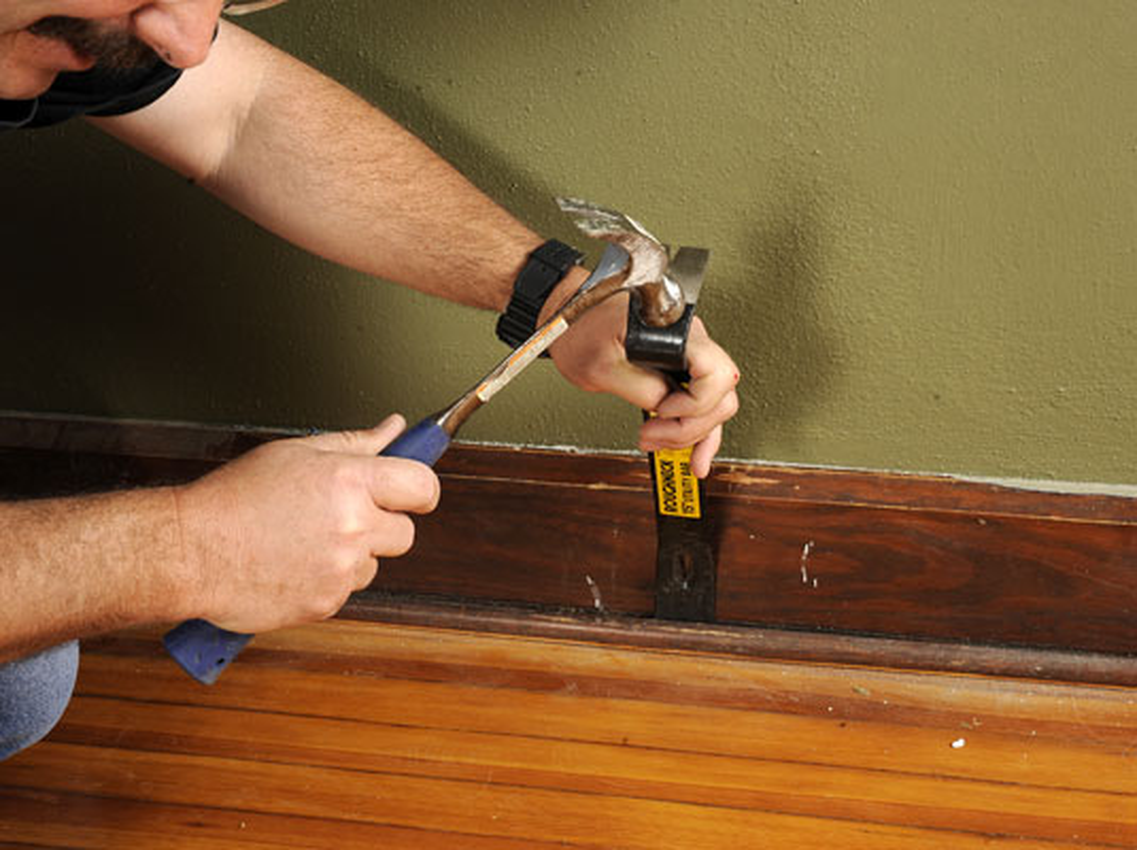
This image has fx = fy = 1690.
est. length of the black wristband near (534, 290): 0.070 metres
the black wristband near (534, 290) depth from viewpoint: 1.045 metres
